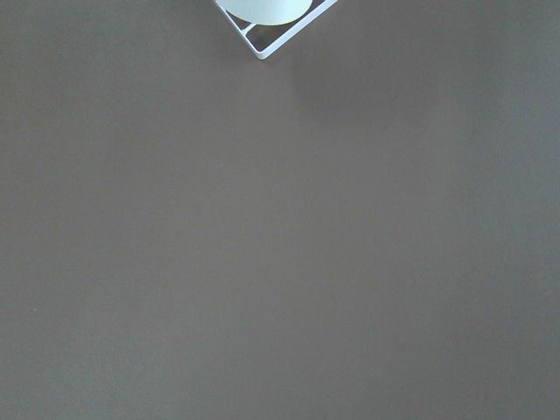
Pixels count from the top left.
* **the surface at (x=241, y=324) depth value (metres):** 0.367
* **spatial distance the surface at (x=87, y=324) to the surface at (x=360, y=334) (metres):** 0.251
* **the surface at (x=360, y=334) camera distance (metres):** 0.358
* **line length the surface at (x=321, y=45) to the surface at (x=380, y=123) (metres):** 0.088
* **the surface at (x=13, y=89) depth estimate (metres):** 0.388
* **real distance the surface at (x=13, y=89) to the surface at (x=241, y=324) (metres):** 0.311
* **the surface at (x=380, y=123) z-depth (metres):** 0.357
